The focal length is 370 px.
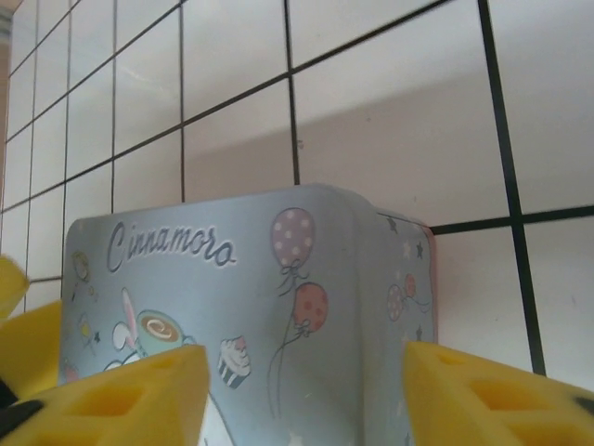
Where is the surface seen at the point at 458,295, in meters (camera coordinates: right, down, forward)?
(0.065, 0.028, 0.146)

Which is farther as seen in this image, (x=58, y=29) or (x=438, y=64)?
(x=58, y=29)

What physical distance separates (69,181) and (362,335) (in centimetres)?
39.1

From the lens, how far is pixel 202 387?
0.302ft

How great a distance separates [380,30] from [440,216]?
96 mm

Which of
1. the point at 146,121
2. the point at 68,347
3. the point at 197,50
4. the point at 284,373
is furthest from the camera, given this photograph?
the point at 146,121

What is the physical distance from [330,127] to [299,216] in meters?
0.101

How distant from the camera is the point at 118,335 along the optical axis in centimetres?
15.5

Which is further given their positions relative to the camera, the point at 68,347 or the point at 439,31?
the point at 68,347

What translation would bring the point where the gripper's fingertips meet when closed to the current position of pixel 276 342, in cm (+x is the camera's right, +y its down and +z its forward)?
(-0.8, -0.2, 1.0)

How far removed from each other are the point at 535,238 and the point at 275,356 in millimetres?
103

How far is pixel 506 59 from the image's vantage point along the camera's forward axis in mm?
143

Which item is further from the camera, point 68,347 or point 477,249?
point 68,347

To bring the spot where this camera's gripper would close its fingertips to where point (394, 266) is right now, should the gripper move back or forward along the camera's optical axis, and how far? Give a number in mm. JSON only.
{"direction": "forward", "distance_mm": 20}

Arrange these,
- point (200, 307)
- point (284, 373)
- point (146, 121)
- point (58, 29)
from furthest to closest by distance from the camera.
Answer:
point (58, 29)
point (146, 121)
point (200, 307)
point (284, 373)

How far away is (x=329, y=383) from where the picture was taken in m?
0.092

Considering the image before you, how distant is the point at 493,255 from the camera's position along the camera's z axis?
0.140 metres

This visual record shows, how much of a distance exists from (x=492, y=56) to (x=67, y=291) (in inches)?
8.90

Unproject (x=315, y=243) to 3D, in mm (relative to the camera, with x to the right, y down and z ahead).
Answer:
(5, 5, 98)

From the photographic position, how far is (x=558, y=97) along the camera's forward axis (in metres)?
0.132

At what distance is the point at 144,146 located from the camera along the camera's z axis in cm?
29.4

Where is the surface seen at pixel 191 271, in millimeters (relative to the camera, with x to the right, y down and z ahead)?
(-37, 16, 128)

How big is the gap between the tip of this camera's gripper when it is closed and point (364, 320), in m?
0.019

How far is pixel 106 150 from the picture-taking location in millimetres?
333

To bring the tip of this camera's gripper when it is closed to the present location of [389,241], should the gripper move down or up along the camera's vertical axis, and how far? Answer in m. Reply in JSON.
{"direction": "up", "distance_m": 0.030}

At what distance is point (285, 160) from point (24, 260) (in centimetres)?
40.0

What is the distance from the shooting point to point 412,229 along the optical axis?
0.136 metres
